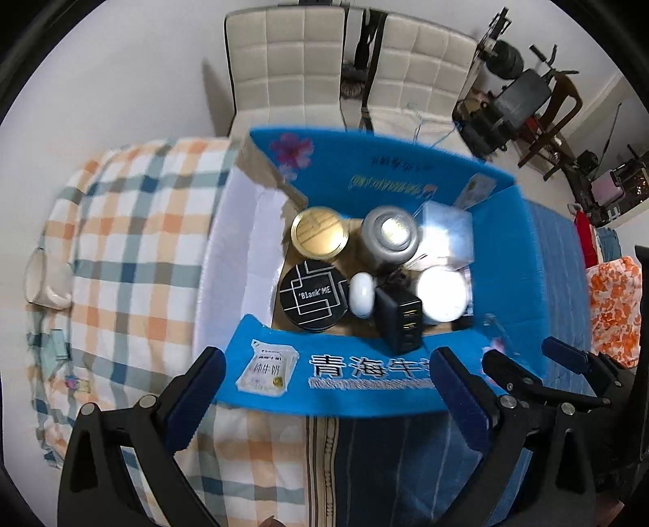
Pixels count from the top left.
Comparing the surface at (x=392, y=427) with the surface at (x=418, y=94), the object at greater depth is the surface at (x=418, y=94).
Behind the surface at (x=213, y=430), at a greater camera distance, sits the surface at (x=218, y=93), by 56.7 centimeters.
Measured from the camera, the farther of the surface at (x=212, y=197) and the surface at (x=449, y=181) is the surface at (x=212, y=197).
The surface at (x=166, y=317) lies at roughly 26.3 centimeters from the camera.
